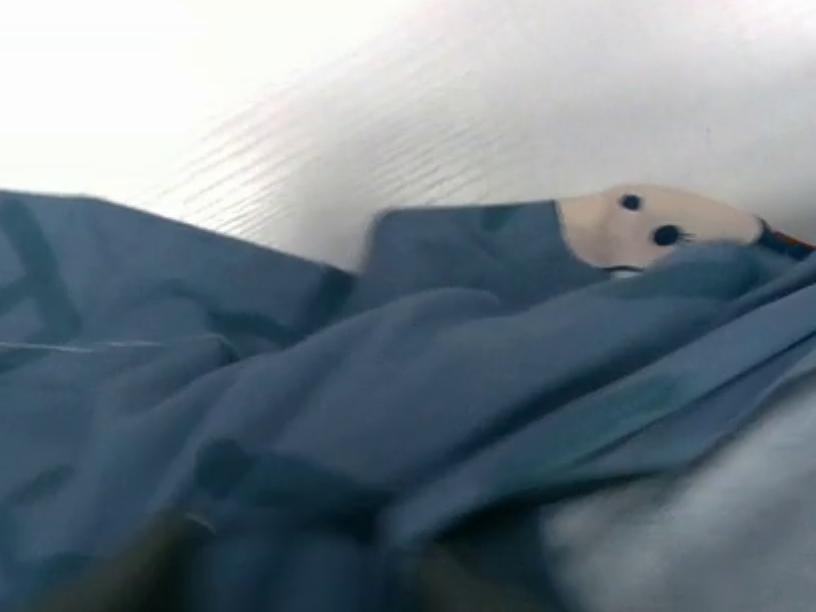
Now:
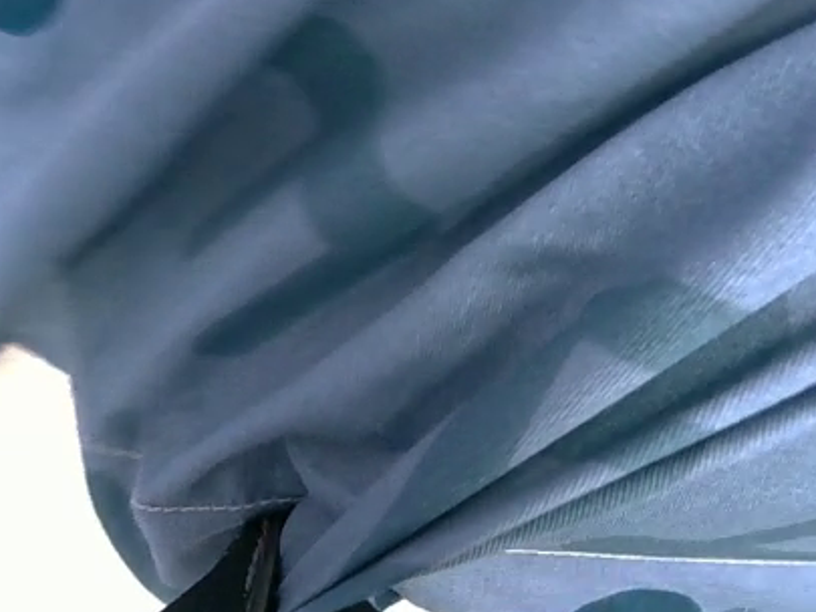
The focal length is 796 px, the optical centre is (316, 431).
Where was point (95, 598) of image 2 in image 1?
out of view
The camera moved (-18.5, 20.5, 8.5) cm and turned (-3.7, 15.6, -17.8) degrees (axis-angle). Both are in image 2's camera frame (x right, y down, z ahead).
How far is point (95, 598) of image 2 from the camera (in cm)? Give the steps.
Same point in image 1: out of view, so can't triangulate
Depth by eye ≈ 27.0 cm
